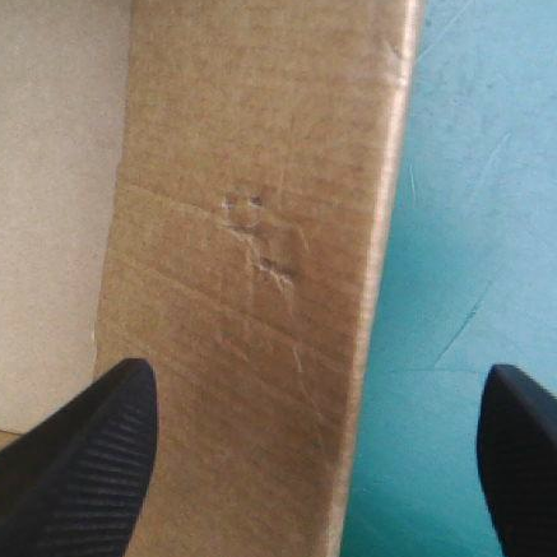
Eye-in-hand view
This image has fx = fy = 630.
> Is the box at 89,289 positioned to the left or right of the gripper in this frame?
left
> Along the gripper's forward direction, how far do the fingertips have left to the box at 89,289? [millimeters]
118
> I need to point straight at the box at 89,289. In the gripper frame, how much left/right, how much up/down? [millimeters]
left 87, down 31
